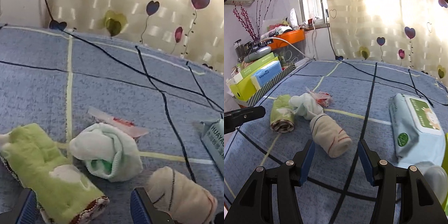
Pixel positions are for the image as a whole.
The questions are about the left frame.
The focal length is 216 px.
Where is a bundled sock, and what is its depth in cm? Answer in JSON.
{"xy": [107, 155], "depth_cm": 20.0}
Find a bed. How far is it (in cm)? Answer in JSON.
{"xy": [118, 81], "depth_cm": 35.9}
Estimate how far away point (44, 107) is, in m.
0.278
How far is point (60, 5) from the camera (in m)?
0.453
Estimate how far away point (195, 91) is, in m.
0.425
